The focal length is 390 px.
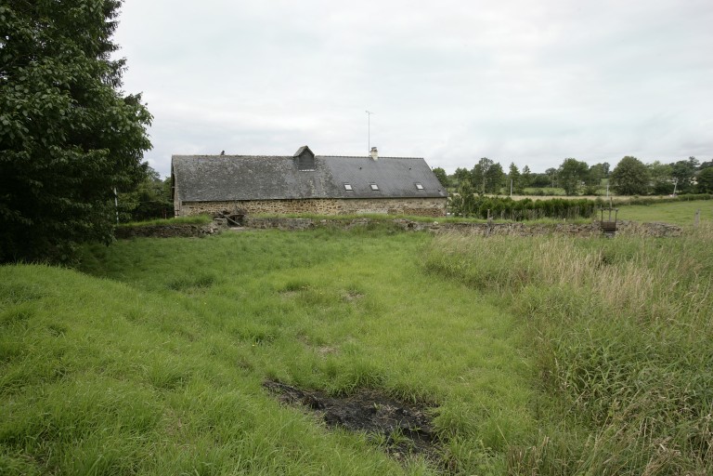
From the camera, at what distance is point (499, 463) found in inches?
136

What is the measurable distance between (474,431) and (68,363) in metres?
4.06

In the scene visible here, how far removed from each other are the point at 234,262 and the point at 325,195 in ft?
51.2

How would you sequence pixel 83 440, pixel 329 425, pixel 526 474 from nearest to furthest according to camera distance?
pixel 83 440 → pixel 526 474 → pixel 329 425

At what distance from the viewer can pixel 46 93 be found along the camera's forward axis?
6906 mm

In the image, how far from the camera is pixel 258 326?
655cm

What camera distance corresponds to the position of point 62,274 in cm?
673

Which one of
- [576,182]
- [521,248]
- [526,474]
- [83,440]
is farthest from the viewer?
[576,182]

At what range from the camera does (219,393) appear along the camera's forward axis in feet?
12.4

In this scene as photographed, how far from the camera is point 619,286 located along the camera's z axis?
6281 mm

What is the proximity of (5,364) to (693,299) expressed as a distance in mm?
8777

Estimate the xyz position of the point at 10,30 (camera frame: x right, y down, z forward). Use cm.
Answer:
(-655, -393, 736)

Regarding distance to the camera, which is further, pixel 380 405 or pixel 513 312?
pixel 513 312

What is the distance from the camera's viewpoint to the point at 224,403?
11.7ft

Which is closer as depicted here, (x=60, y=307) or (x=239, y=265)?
(x=60, y=307)

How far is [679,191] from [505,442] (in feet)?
218

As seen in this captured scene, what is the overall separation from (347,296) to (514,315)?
137 inches

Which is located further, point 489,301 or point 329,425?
point 489,301

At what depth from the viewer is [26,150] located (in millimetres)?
6875

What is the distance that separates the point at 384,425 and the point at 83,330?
3590 millimetres

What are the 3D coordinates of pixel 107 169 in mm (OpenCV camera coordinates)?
(-5555, -1521, 8664)

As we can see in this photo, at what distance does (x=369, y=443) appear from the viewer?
12.9 ft

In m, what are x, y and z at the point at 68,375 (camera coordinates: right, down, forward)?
(-2.58, 1.23, 3.49)
